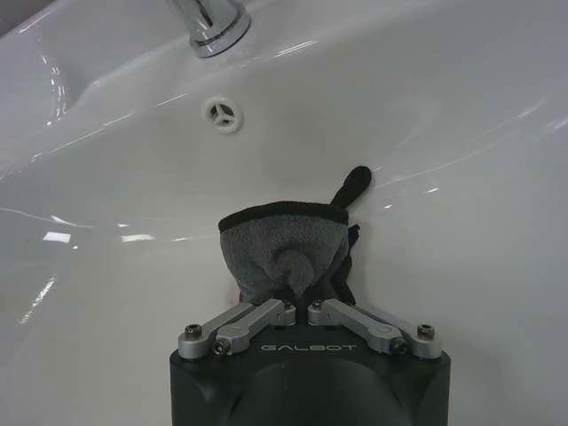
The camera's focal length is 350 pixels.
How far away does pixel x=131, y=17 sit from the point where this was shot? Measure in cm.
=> It's roughly 29.9cm from the lens.
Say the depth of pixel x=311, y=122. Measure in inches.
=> I'd estimate 9.2in.
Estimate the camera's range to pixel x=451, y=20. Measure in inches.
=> I'd say 6.9in.
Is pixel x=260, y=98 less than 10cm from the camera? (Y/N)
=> N.
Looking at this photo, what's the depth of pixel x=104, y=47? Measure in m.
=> I'd estimate 0.322m.
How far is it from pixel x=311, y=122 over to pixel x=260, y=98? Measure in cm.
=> Straight line: 3.8cm.
